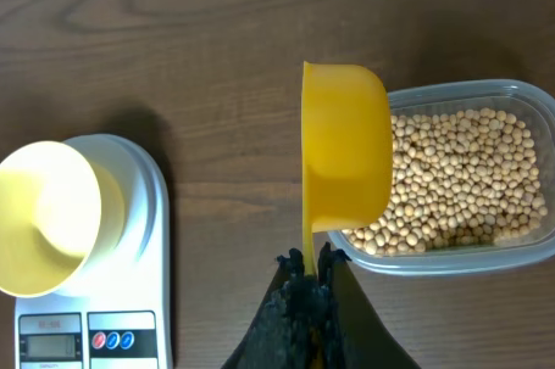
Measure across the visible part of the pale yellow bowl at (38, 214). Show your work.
Real span ≈ 11.8 cm
Edge pixels: (37, 143), (37, 295)
Span in pixels = 295 - 143 = 152 px
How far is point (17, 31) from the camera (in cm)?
46.9
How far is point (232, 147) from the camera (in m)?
0.368
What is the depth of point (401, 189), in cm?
26.7
